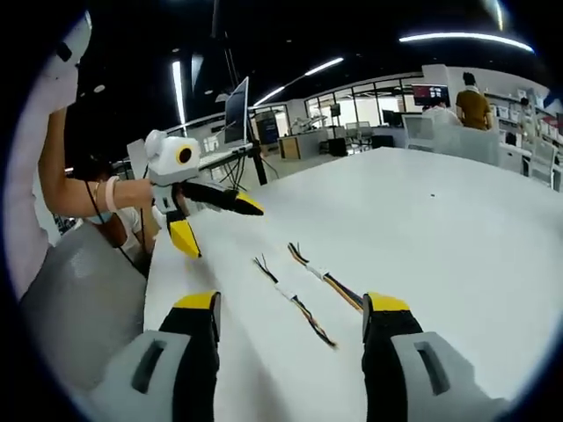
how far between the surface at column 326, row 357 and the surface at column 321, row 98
689.7cm

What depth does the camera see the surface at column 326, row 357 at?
12.8cm

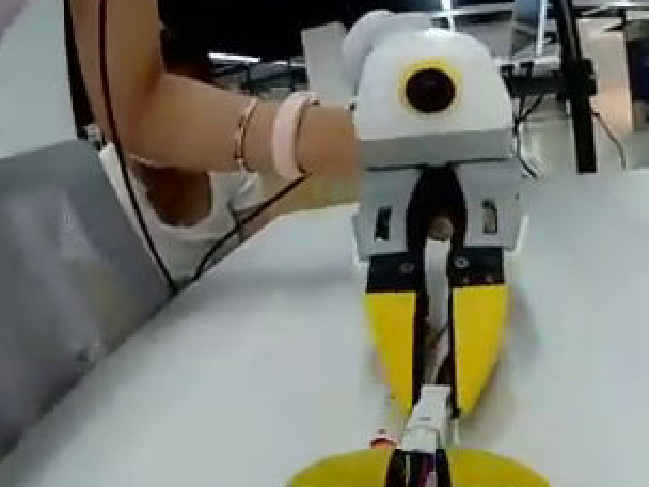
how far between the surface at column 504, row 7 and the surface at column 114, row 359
626.2cm

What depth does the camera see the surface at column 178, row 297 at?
39.1cm

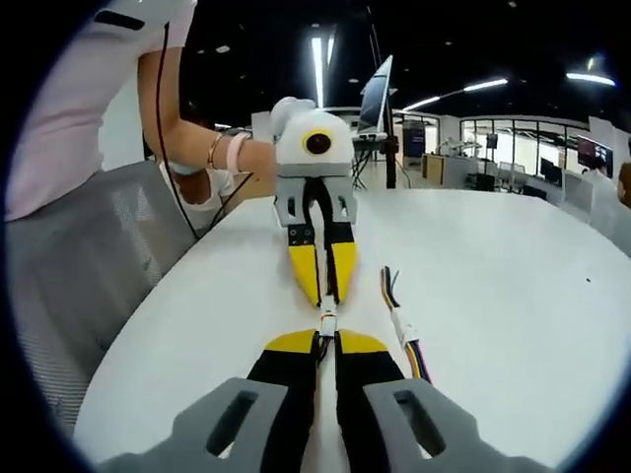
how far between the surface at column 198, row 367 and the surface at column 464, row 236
35.9cm

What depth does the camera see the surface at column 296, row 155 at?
16.1cm

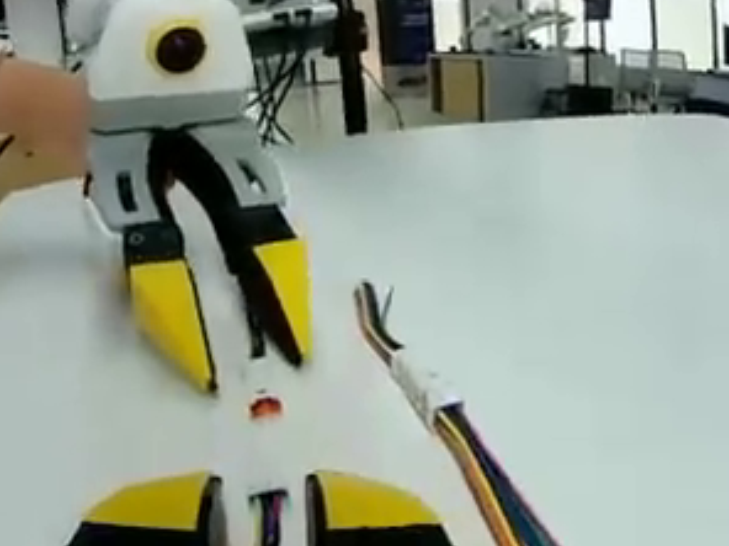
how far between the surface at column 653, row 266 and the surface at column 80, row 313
29.9cm

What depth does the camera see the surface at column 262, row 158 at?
22.9cm

